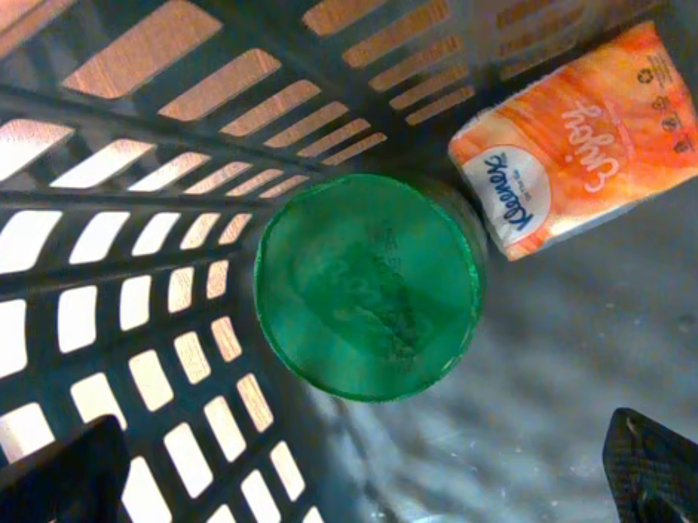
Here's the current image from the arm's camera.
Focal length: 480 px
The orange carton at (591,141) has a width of 52 millimetres.
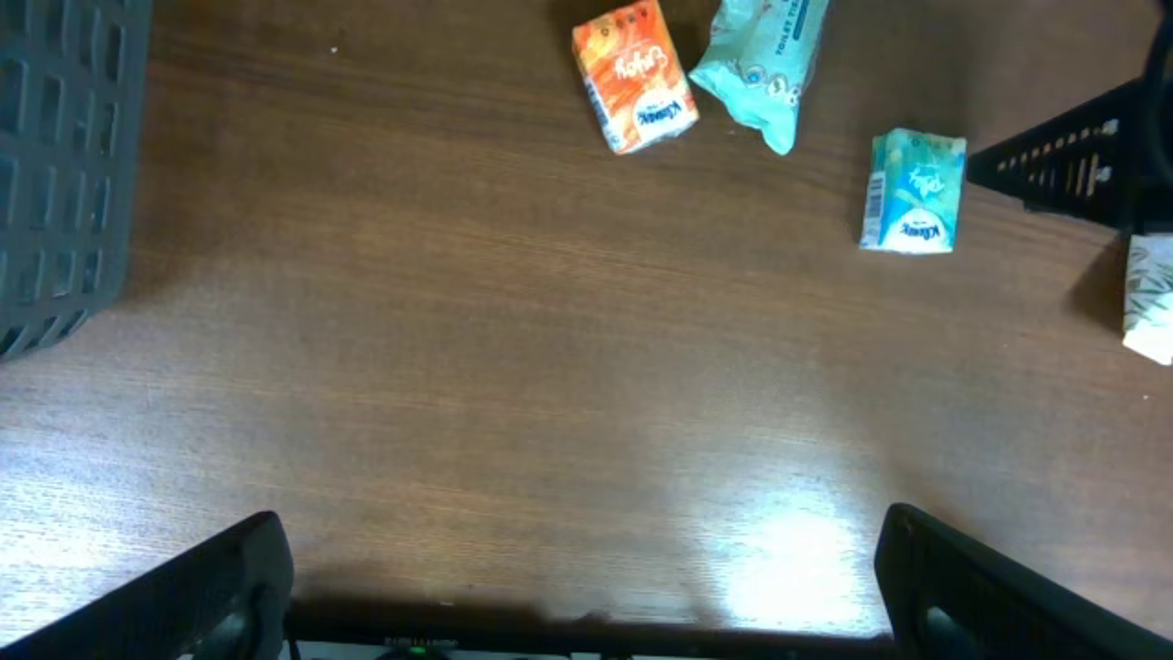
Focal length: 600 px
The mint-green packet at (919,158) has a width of 57 millimetres.
